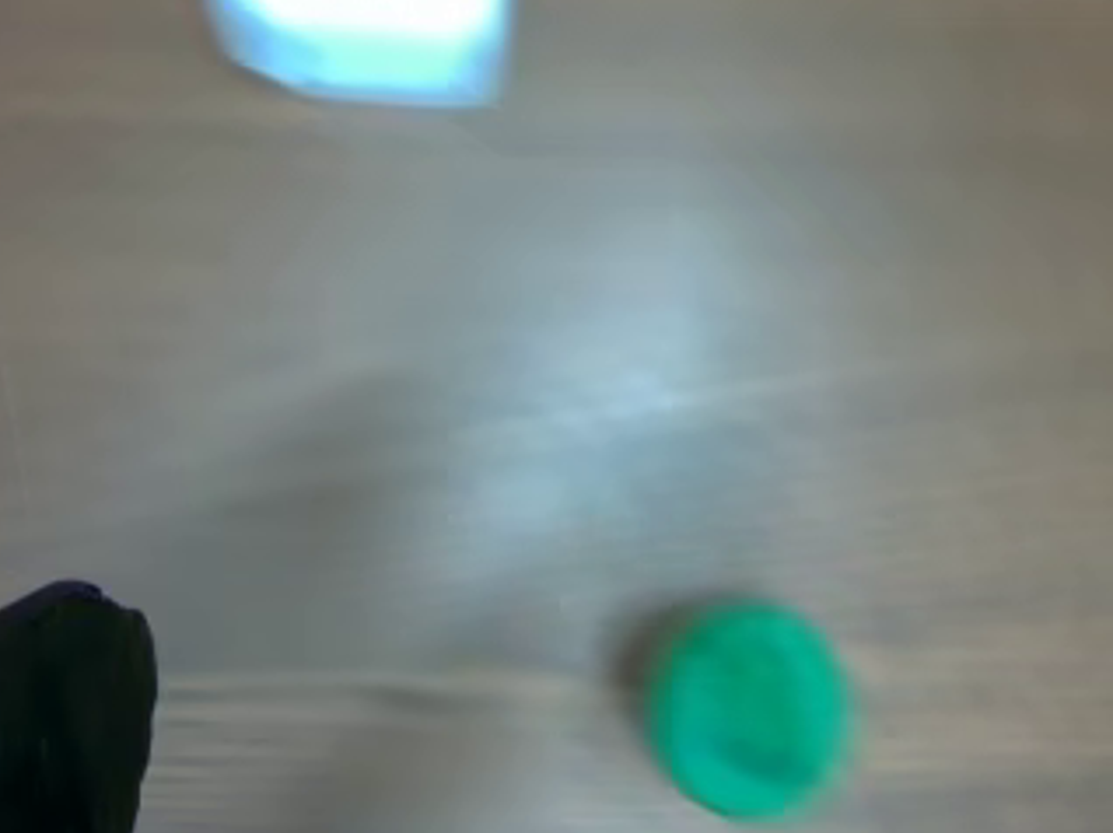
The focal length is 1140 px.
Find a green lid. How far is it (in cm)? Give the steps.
Location: (747, 701)
Endpoints: (673, 635), (824, 786)
Span in pixels = √((824 − 673)² + (786 − 635)²) = 214 px
True span ≈ 6.7 cm
Distance from the camera = focal length × true span ÷ span in pixels = 1140 × 6.7 ÷ 214 = 35.7 cm
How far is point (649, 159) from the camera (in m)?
0.481
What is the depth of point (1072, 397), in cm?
49.4
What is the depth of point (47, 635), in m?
0.085
